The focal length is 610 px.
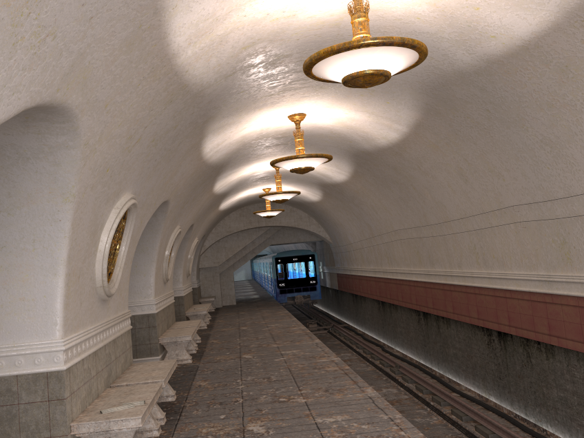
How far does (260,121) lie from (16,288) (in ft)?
17.3

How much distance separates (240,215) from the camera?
24.0 metres

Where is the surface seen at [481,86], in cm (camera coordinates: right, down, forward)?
(213, -149, 691)

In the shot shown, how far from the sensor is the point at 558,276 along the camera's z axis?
309 inches

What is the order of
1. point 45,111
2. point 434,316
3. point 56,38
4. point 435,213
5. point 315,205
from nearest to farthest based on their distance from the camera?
point 56,38
point 45,111
point 435,213
point 434,316
point 315,205

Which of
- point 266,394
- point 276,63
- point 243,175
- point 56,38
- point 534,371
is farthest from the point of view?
point 243,175

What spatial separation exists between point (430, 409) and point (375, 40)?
8192mm

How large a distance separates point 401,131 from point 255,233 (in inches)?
616

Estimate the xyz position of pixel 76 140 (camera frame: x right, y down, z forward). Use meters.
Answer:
(-1.61, -0.59, 4.49)

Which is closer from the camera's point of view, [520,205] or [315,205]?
[520,205]

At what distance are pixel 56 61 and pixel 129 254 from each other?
5.04 meters

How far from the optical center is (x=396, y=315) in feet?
54.3

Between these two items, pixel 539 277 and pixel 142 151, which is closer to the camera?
pixel 142 151

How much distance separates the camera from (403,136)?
9.79 meters

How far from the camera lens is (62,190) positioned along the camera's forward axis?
16.1 ft

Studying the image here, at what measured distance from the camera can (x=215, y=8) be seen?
471 cm

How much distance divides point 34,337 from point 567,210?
593cm

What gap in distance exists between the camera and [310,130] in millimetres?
11012

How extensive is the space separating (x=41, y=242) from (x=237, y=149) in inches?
246

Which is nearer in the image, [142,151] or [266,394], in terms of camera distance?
[142,151]

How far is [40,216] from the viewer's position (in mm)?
5021

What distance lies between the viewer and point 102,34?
12.2ft

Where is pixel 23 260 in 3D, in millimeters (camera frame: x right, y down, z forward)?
(-2294, 356, 5153)
